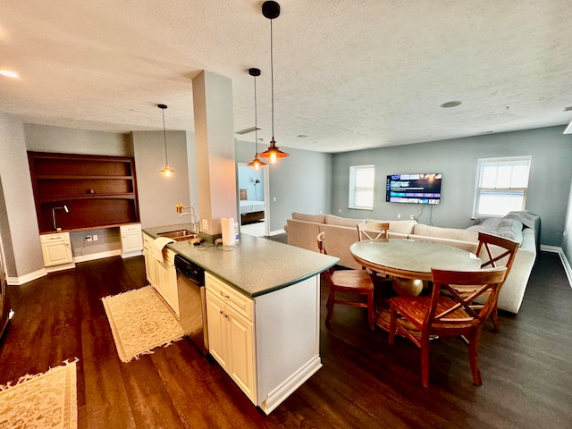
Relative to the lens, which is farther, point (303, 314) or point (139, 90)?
point (139, 90)

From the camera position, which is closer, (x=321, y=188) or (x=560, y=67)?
(x=560, y=67)

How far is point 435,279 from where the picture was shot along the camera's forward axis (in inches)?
60.1

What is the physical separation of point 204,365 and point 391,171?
7.08 metres

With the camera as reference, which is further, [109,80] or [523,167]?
[523,167]

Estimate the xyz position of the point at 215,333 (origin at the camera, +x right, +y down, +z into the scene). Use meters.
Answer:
(-0.56, 0.95, 1.83)

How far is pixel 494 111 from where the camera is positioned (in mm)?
3666

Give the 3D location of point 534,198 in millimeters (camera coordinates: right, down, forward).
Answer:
(5431, -342, 5035)

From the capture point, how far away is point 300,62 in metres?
2.14

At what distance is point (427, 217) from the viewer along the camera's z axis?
662cm

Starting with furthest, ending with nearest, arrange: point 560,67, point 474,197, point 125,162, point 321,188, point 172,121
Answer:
point 321,188
point 474,197
point 125,162
point 172,121
point 560,67

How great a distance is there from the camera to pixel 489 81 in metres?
2.59

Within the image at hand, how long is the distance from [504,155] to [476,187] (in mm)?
853

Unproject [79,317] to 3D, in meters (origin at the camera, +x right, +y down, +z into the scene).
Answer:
(-2.40, 1.20, 2.68)

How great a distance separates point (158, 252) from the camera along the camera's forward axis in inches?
104

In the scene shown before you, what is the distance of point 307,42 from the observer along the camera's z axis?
1.85 metres

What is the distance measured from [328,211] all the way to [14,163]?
7852mm

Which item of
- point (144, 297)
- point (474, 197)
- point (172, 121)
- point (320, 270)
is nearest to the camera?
point (320, 270)

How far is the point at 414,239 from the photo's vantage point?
302 centimetres

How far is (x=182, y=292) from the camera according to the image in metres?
2.22

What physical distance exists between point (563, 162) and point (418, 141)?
2778mm

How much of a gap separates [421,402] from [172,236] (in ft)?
10.1

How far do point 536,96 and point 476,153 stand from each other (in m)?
2.99
